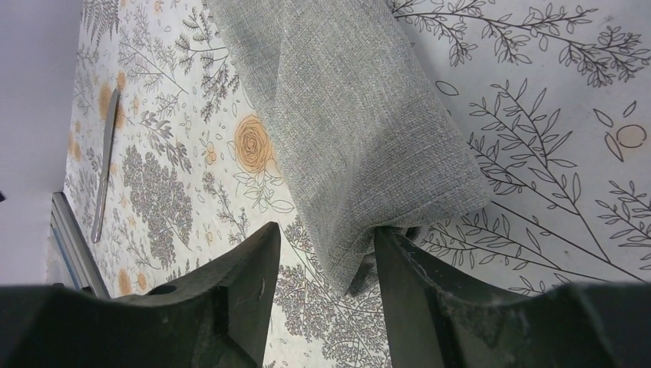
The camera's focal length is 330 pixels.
> How far is the grey cloth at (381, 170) from where the fingertips are?
3.6 cm
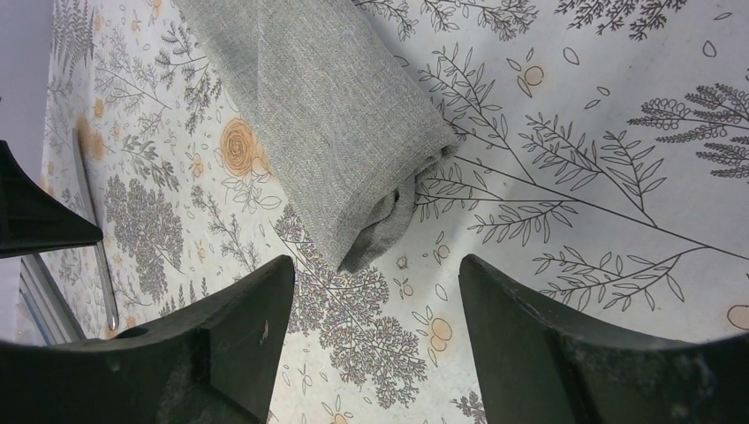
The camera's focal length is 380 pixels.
> How far is the grey cloth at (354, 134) from where the fingertips are?
5.9 cm
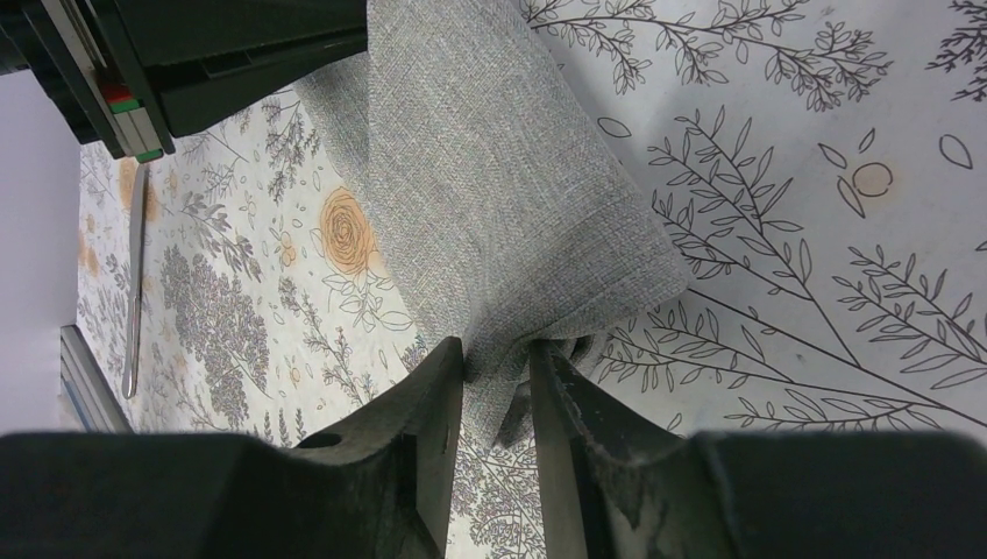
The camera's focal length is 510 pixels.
> How far is the grey cloth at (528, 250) from where the fingertips are?
3.0 cm
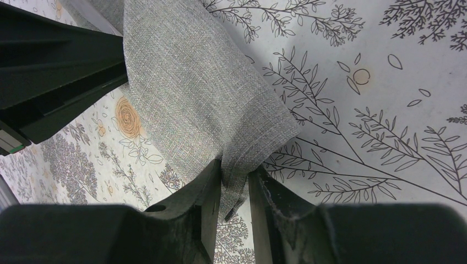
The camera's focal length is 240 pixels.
> How far is the grey cloth at (215, 115) from where the fingertips are?
3.4 cm
